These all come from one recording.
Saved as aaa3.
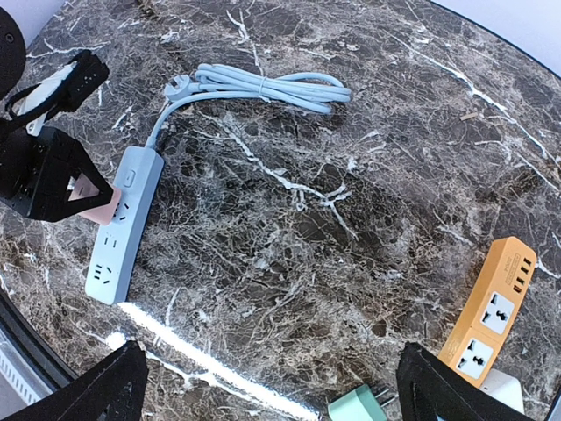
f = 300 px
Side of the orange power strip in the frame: right.
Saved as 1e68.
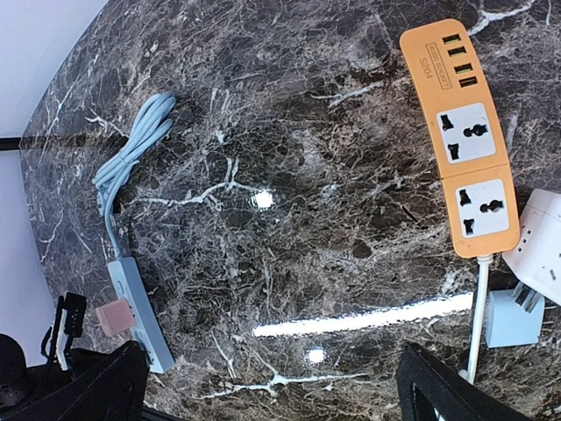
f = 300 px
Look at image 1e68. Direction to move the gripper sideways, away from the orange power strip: left.
